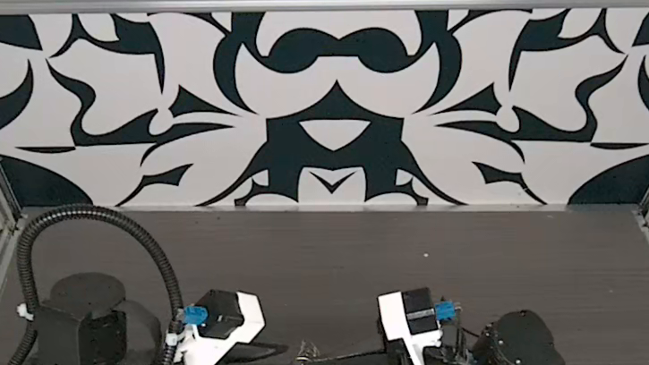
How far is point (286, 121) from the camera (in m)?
1.127
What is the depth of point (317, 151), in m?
1.184
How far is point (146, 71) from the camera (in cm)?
104.9
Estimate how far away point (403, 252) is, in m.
1.168
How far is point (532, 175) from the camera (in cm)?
123.6
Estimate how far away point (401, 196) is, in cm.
125.3
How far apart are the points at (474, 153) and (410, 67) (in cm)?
21.4
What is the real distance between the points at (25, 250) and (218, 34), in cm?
64.6
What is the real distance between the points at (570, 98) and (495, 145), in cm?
14.1
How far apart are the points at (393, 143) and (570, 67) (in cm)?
29.9
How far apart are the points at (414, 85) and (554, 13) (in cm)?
22.5
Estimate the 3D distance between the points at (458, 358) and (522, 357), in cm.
6.6
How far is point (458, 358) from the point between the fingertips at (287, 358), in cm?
16.1
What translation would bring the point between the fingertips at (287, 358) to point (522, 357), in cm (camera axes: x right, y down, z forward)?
20.4, -0.8, -6.0
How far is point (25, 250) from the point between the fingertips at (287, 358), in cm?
26.6
